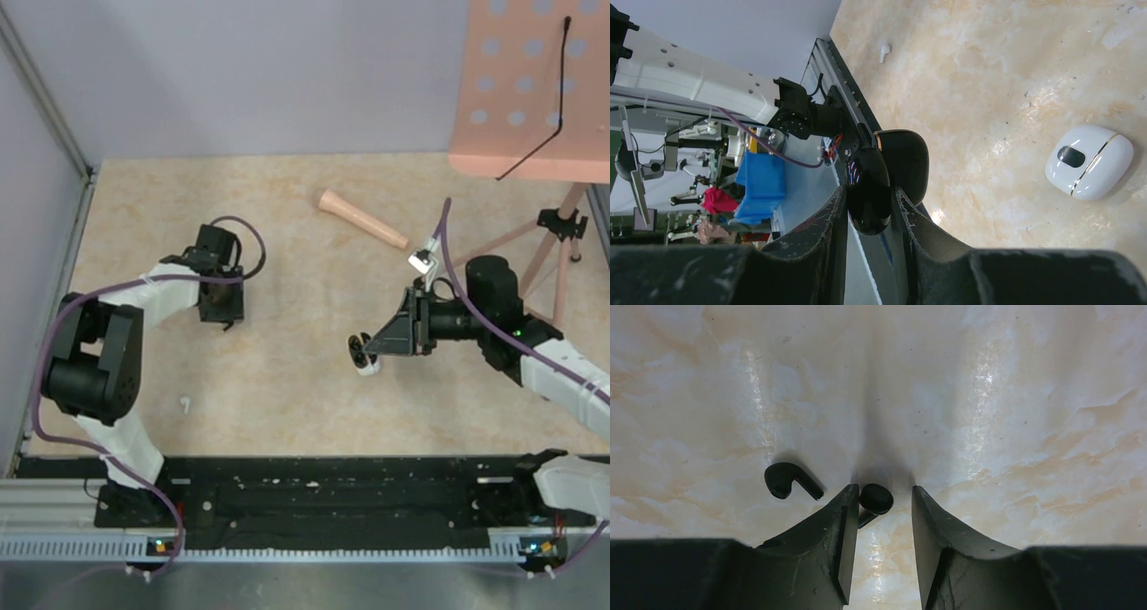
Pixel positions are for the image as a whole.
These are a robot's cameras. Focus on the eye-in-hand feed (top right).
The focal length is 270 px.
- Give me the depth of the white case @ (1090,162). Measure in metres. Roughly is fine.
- Looks like 0.19 metres.
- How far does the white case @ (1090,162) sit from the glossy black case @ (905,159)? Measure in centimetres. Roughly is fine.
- Approximately 14 centimetres.
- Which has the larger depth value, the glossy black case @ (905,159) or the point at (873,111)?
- The point at (873,111) lies farther out.
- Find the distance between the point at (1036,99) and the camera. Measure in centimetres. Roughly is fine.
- Roughly 25 centimetres from the viewpoint.
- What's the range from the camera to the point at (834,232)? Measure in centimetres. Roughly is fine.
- Roughly 9 centimetres from the viewpoint.
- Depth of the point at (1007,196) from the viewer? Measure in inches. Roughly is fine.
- 10 inches.
